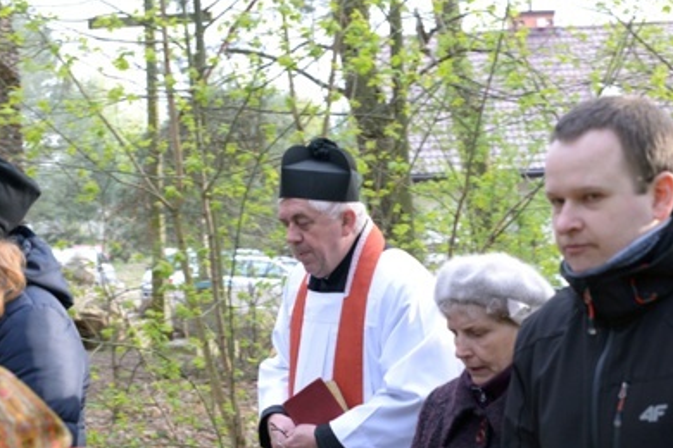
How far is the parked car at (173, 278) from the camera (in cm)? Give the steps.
Edges: (142, 276), (201, 276)
Real size ≈ 30.9 cm
Size in pixels = 201 − 142 = 59 px
Focal length ≈ 1270 px
Distance from the camera = focal length × real size ÷ size in pixels = 1270 × 30.9 ÷ 59 = 665.1 cm
